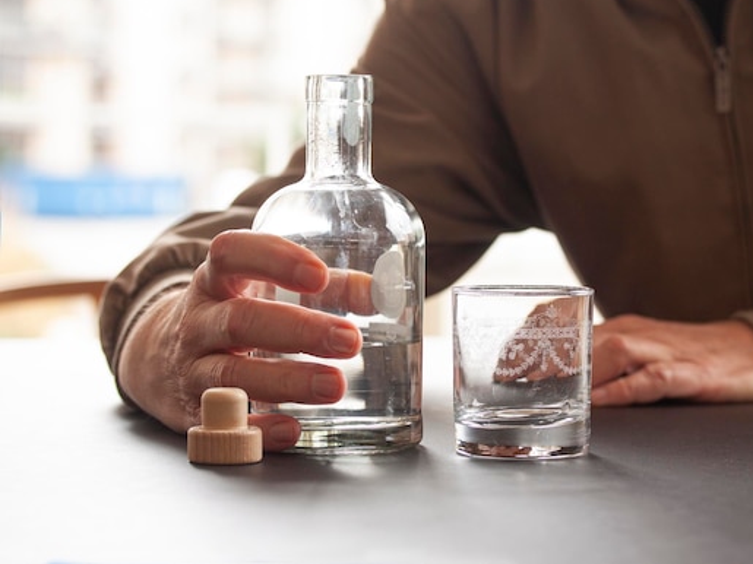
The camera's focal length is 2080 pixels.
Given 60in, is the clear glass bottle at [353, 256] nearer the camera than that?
yes
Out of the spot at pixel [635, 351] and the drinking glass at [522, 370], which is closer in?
drinking glass at [522, 370]
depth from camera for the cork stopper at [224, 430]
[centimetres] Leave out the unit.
104.3
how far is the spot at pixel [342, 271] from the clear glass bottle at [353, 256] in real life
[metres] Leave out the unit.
0.009
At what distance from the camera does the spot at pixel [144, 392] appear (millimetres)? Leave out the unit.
1190
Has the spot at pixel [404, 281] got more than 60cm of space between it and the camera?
yes
